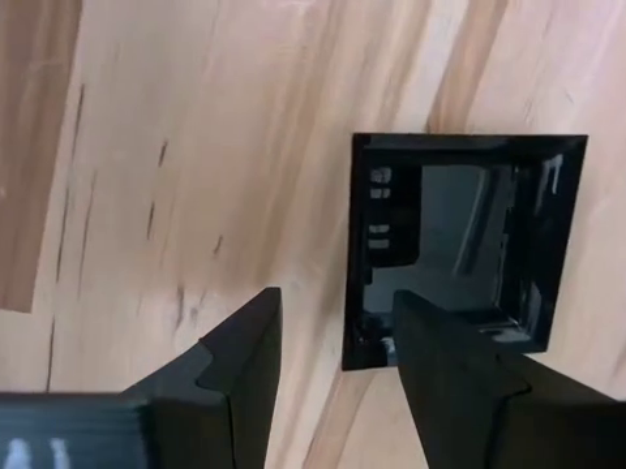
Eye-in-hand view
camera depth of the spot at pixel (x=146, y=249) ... 0.111 m
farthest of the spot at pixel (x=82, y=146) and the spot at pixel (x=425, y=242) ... the spot at pixel (x=425, y=242)
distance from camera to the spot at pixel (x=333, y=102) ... 0.110 m
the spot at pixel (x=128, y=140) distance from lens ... 0.102 m
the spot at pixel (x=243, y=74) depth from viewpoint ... 0.104 m
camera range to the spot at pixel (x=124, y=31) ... 0.096 m
